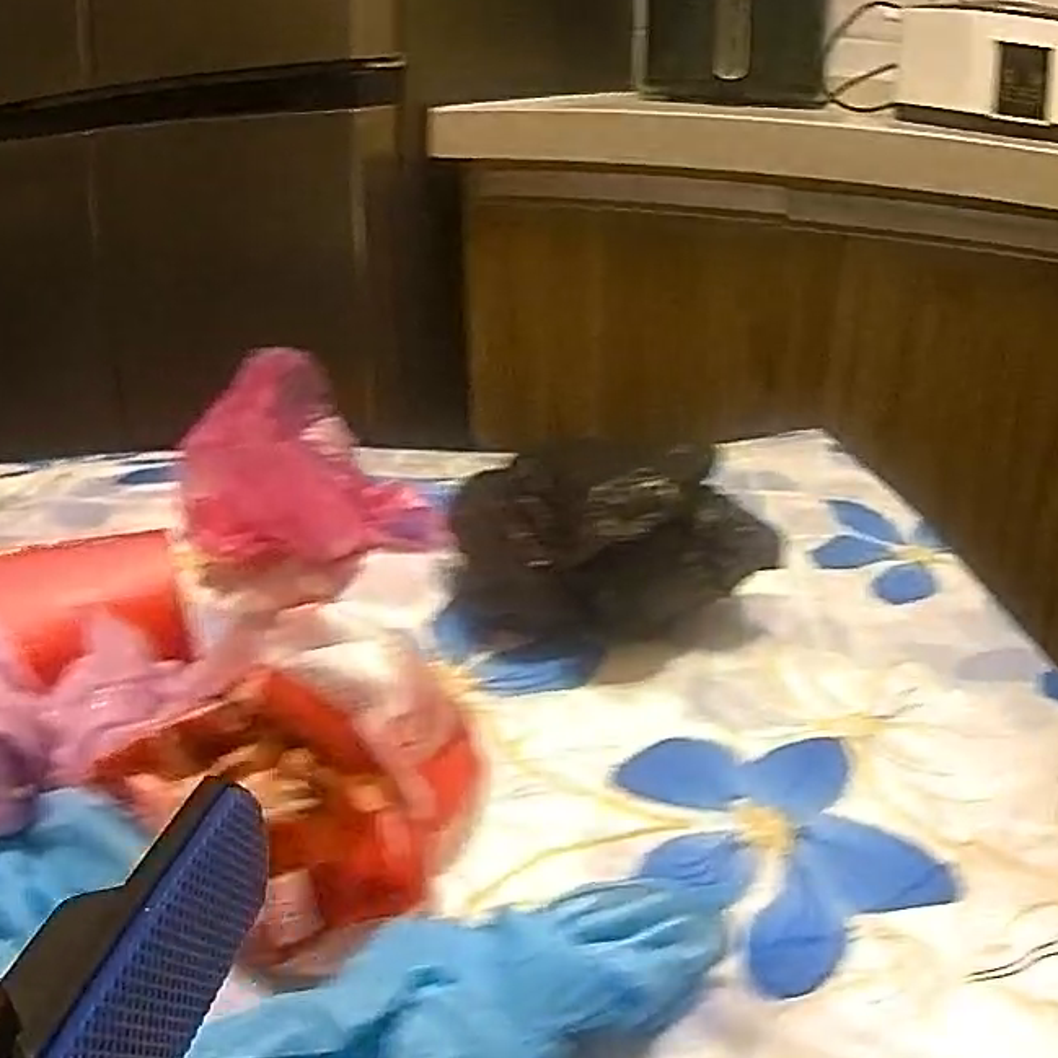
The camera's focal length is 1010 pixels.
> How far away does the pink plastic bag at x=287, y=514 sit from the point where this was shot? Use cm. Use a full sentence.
Relative to the camera, the pink plastic bag at x=287, y=514 sits at a depth of 35.9 cm.
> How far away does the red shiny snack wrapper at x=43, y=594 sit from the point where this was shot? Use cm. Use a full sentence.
Relative to the camera, the red shiny snack wrapper at x=43, y=594 sits at a depth of 26.9 cm.
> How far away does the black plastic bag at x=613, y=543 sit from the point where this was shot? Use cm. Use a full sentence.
Relative to the camera, the black plastic bag at x=613, y=543 sits at a depth of 31.5 cm.
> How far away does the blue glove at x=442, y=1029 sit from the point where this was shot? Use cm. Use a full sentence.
Relative to the camera, the blue glove at x=442, y=1029 sits at a depth of 17.4 cm.
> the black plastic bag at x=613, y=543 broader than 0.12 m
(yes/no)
No
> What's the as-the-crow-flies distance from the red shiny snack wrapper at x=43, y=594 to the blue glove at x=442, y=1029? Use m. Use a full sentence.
The red shiny snack wrapper at x=43, y=594 and the blue glove at x=442, y=1029 sit about 0.192 m from each other.
